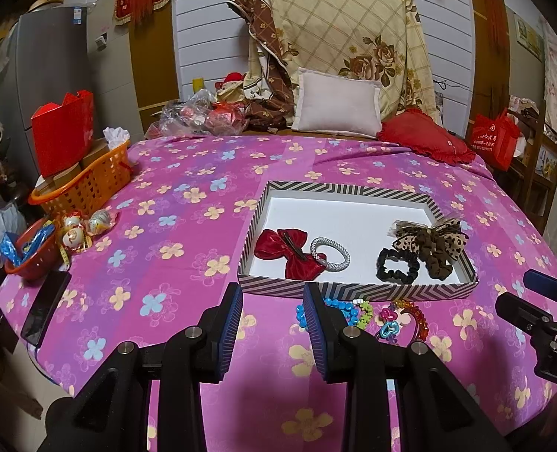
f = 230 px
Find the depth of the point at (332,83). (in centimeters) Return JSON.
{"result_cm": 92.0}

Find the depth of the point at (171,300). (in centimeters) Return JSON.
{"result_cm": 26.4}

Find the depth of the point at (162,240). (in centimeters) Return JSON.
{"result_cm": 35.4}

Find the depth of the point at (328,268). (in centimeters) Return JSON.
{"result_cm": 29.2}

